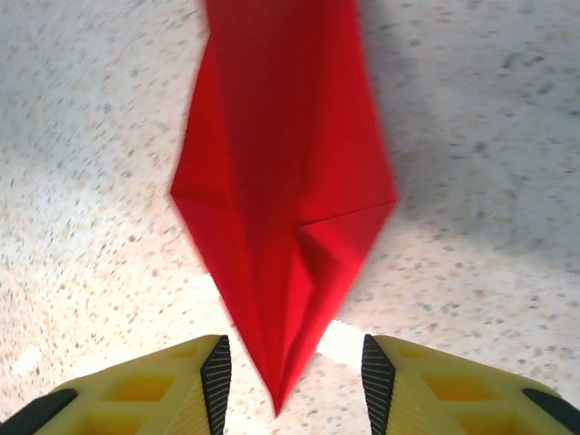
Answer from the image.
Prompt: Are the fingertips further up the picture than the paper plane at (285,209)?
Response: No.

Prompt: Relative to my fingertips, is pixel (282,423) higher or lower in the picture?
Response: Lower.

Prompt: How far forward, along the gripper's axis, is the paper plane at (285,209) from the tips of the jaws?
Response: Roughly 0.073 metres.

